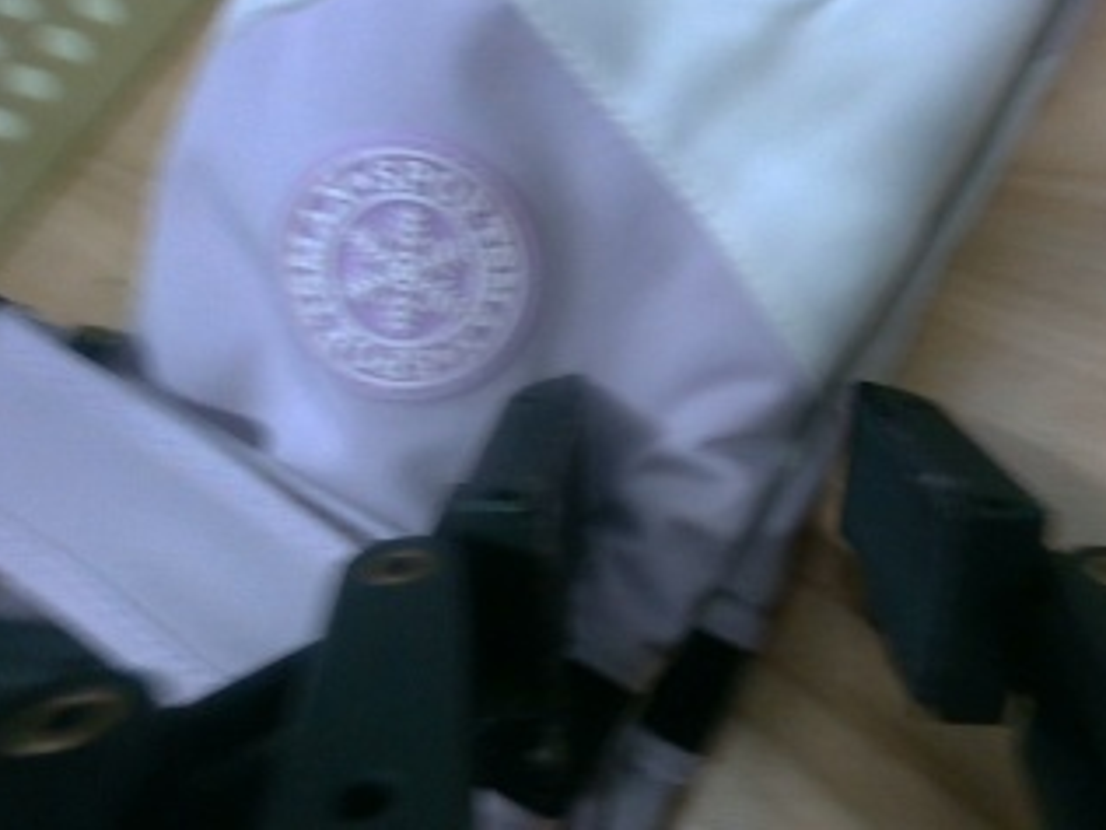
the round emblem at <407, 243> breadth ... 32 millimetres
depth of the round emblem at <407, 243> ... 96 millimetres
